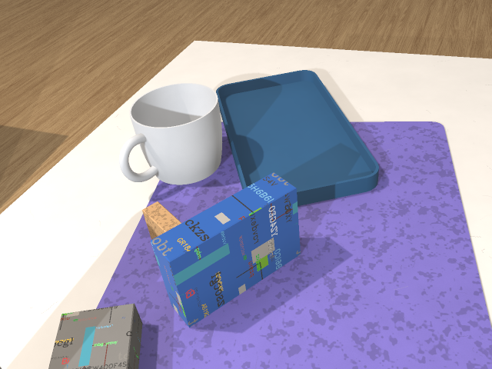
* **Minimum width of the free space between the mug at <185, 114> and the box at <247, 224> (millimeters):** 123 millimeters
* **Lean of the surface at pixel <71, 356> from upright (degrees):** 90°
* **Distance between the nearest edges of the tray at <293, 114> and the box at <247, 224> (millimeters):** 39 millimeters
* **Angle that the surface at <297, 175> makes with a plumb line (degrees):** 90°
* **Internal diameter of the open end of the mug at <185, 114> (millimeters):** 93 millimeters
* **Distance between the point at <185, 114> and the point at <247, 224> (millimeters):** 251 millimeters
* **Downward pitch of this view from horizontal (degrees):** 38°
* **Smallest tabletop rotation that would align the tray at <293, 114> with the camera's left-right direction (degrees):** 80°
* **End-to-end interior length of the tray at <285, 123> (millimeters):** 254 millimeters
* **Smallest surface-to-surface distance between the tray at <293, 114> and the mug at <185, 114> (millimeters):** 10 millimeters
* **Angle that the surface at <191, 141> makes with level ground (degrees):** 88°
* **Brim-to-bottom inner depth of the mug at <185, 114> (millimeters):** 75 millimeters
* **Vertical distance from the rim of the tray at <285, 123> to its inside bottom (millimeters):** 16 millimeters
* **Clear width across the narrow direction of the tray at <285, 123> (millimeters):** 136 millimeters
